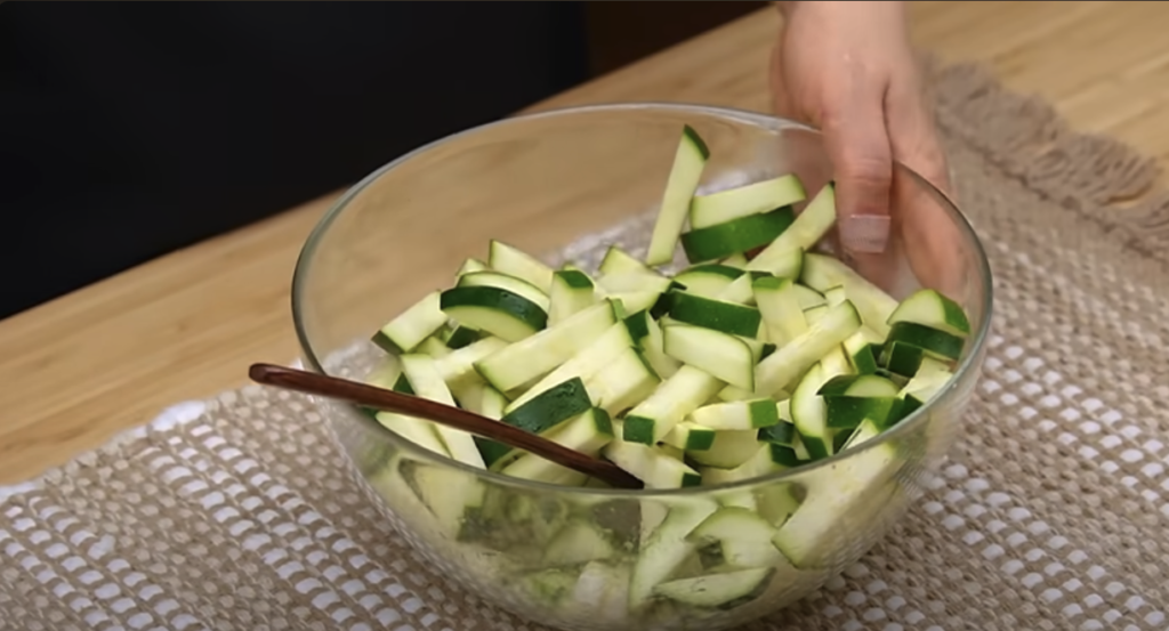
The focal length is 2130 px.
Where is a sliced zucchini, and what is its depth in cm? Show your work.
Position in the image: (546, 348)
Opposite edges: (485, 379), (615, 313)
Apparent size = sqrt((615 - 485)**2 + (379 - 313)**2) = 146 px
Real size ~ 5.3 cm
Depth = focal length * real size / apparent size = 2130 * 5.3 / 146 = 77.3 cm
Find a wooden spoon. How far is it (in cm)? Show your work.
Position in the image: (437, 417)
Opposite edges: (255, 363), (641, 483)
Apparent size = sqrt((641 - 255)**2 + (483 - 363)**2) = 404 px
Real size ~ 13.4 cm
Depth = focal length * real size / apparent size = 2130 * 13.4 / 404 = 70.6 cm
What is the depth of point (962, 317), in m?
0.782
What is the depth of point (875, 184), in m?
0.839
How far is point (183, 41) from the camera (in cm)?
104.3
